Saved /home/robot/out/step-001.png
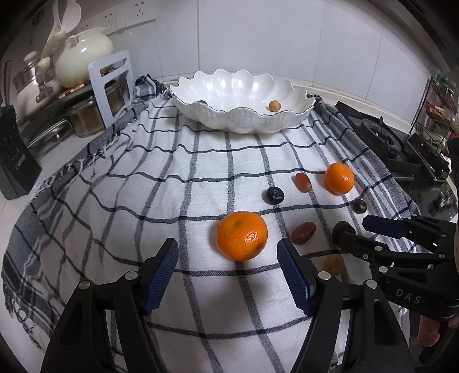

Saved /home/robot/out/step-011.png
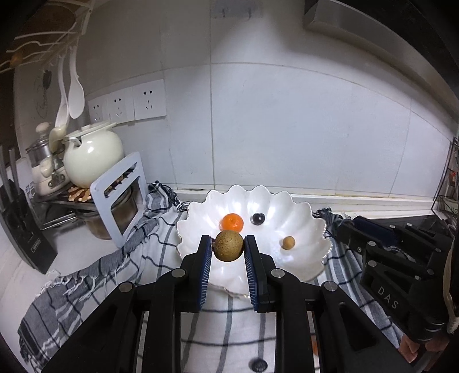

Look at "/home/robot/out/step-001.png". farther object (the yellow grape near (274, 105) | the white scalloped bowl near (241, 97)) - the white scalloped bowl
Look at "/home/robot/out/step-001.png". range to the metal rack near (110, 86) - 10.9 inches
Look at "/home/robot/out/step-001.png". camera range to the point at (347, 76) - 14.9 inches
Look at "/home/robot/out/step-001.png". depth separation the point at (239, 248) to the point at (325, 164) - 4.3 inches
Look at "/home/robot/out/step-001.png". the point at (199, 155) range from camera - 9.9 inches
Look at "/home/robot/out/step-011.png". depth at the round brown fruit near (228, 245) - 4.3 inches
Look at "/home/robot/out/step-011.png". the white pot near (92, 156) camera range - 10.7 inches
